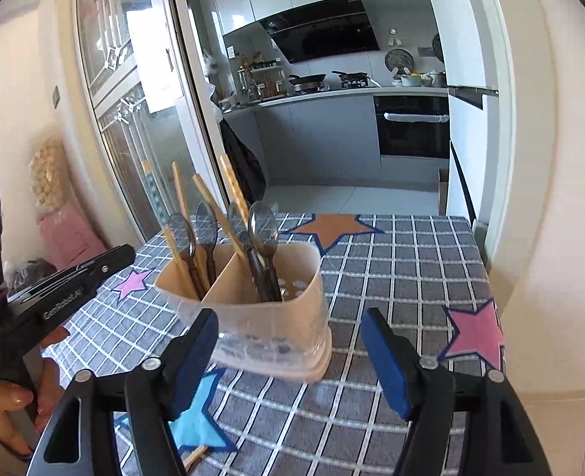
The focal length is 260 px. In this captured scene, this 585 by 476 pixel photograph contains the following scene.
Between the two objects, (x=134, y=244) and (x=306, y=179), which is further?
(x=306, y=179)

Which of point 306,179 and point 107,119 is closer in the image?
point 107,119

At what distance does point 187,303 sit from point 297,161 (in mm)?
2033

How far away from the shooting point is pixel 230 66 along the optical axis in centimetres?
197.8

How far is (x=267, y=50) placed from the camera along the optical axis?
2.039m

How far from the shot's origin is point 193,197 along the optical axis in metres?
0.839

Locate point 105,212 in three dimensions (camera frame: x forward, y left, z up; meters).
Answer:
(1.015, 0.928, 0.135)

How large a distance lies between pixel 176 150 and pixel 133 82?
284mm

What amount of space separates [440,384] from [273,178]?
2.353m

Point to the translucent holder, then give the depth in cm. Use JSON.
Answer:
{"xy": [271, 317], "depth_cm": 18.2}

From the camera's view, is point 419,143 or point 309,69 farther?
point 309,69

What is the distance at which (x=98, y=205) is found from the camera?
40.15 inches

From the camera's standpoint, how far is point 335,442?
0.175m

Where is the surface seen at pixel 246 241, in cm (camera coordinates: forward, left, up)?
(24.8, 4.5, -0.3)

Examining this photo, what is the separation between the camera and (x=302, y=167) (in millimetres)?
2120

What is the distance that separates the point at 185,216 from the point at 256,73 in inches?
97.98

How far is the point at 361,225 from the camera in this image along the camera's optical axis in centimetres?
47.9

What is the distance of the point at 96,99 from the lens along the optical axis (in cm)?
69.4
